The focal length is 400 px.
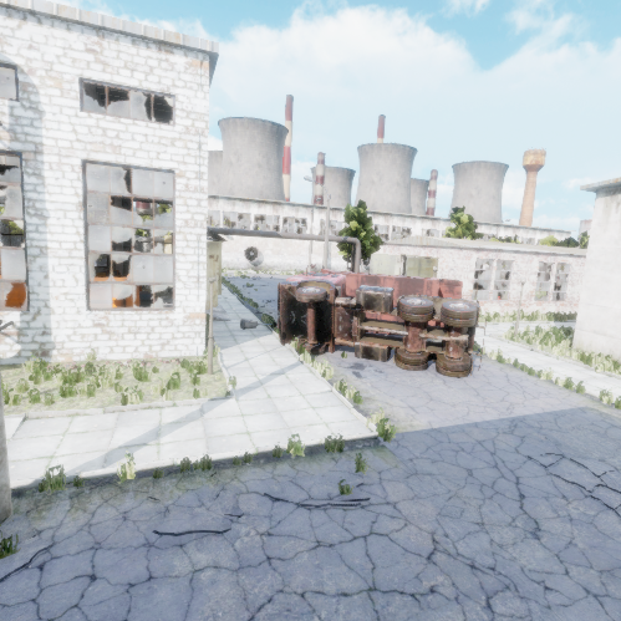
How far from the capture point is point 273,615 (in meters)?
5.18

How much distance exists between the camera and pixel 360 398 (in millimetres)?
11858

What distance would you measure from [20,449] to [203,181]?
10.0 meters

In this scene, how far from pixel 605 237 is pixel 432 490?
1640 cm

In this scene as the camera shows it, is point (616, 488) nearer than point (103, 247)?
Yes

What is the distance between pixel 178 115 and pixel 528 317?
25776 mm

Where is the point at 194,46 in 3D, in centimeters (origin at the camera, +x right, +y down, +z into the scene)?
(-393, -905, 1377)

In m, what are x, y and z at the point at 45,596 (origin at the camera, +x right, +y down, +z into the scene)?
(-3.38, 3.67, 5.42)

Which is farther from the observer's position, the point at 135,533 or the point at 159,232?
the point at 159,232

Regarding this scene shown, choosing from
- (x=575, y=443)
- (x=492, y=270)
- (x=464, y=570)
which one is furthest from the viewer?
(x=492, y=270)

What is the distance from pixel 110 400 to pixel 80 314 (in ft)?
14.8

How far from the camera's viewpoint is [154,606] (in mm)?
5285

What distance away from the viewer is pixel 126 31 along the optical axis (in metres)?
13.1

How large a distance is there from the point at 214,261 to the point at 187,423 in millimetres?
14943

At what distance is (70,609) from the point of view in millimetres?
5246

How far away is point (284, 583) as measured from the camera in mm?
5652

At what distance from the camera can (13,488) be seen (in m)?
7.54

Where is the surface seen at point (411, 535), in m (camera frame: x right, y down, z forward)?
(1.69, 3.74, 6.59)

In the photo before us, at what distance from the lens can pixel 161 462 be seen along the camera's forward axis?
8305 millimetres

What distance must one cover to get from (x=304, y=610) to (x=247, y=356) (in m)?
11.4

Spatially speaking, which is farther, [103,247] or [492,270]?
[103,247]

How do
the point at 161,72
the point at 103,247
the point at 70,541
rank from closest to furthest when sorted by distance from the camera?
1. the point at 70,541
2. the point at 161,72
3. the point at 103,247

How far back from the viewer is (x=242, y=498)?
745 cm
